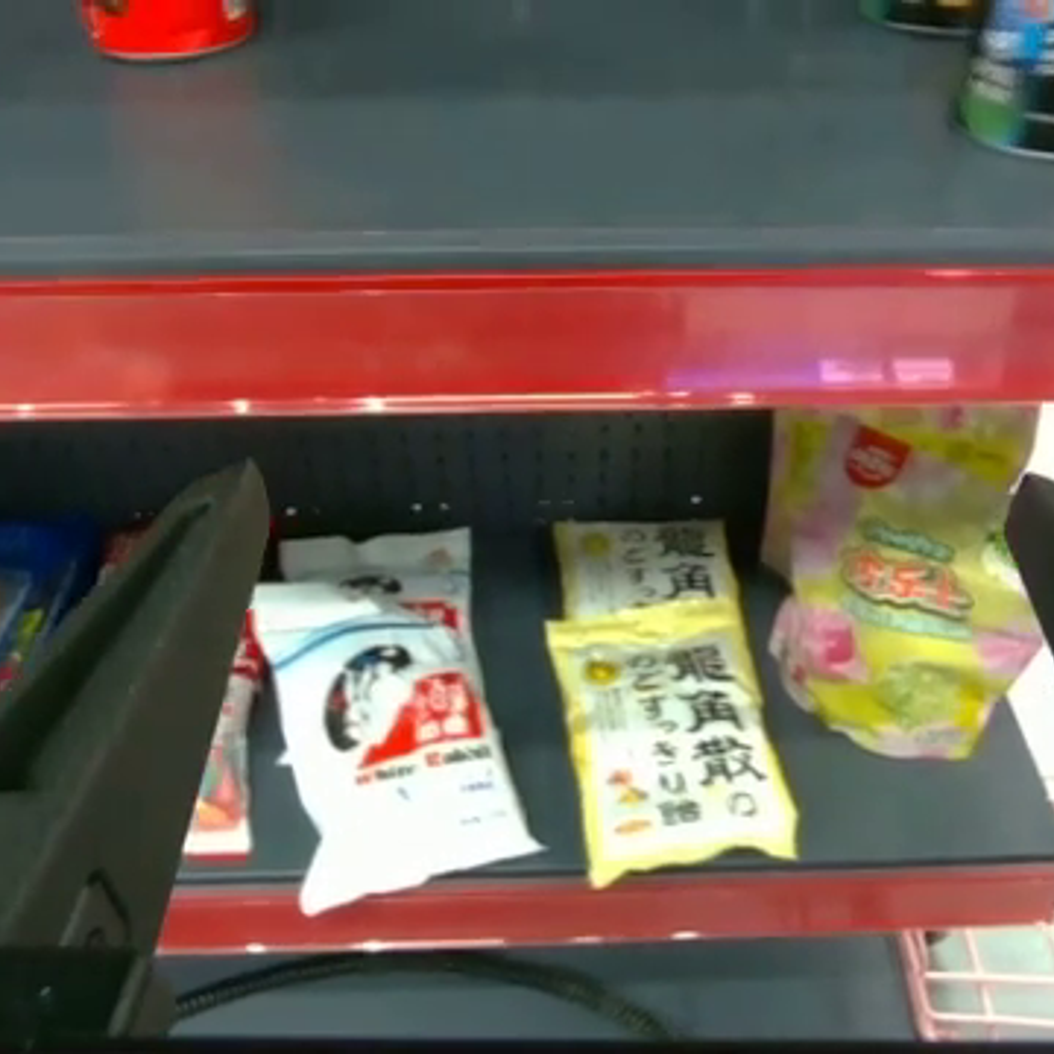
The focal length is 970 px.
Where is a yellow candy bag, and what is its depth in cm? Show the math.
Pixel: (686, 800)
Edges: (574, 758), (762, 725)
Size in pixels = √((762 − 574)² + (758 − 725)²) = 191 px
Physical size ≈ 11.6 cm
Distance = focal length × physical size / size in pixels = 970 × 11.6 / 191 = 58.9 cm
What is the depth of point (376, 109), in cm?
34.0
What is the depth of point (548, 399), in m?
0.28
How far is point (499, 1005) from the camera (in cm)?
82.1
